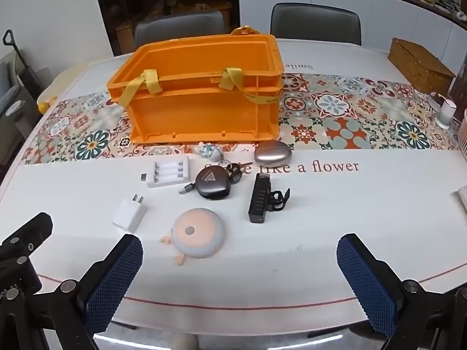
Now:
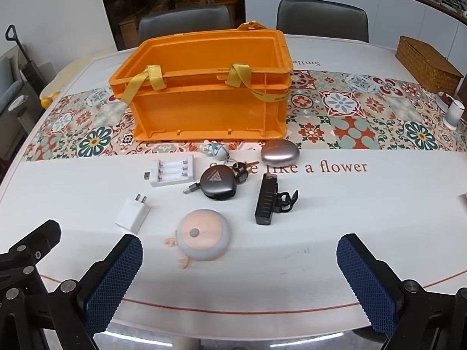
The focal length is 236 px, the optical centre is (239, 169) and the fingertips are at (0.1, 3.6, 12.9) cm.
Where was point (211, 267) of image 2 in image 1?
[206, 264]
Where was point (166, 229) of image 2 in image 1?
[162, 228]
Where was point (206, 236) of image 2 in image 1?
[201, 234]
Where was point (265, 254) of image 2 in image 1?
[258, 252]
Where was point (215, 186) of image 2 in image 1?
[210, 186]
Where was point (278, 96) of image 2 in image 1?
[270, 98]
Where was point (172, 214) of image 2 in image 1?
[168, 214]
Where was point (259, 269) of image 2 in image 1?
[252, 266]
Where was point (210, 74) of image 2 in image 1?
[204, 78]
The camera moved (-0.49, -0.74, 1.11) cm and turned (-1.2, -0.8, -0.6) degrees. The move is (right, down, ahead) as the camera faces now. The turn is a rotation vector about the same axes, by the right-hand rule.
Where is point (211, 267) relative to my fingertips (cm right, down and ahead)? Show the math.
Same point in image 1: (206, 264)
Lens distortion: small
Corrected for the turn = (206, 264) rotated by (1.2, 0.8, 0.6) degrees = (209, 258)
Shift in y = 258 - 267 = -9 px, too small to triangulate
Estimated depth ≈ 28.7 cm
Right of the camera ≈ -3.7 cm
Down from the camera ≈ 12.8 cm
From the fingertips = (right, down, depth) - fingertips = (-3.7, 12.8, 28.7) - (0.1, 3.6, 12.9) = (-3.8, 9.2, 15.8) cm
Between the fingers? no
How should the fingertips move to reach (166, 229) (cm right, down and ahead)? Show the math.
Same point in image 1: (162, 228)
Lens distortion: small
Corrected for the turn = (162, 228) rotated by (1.2, 0.8, 0.6) degrees = (165, 222)
Shift in y = 222 - 229 = -7 px, too small to triangulate
Estimated depth ≈ 32.3 cm
Right of the camera ≈ -10.7 cm
Down from the camera ≈ 8.7 cm
From the fingertips = (right, down, depth) - fingertips = (-10.7, 8.7, 32.3) - (0.1, 3.6, 12.9) = (-10.8, 5.1, 19.4) cm
Between the fingers? no
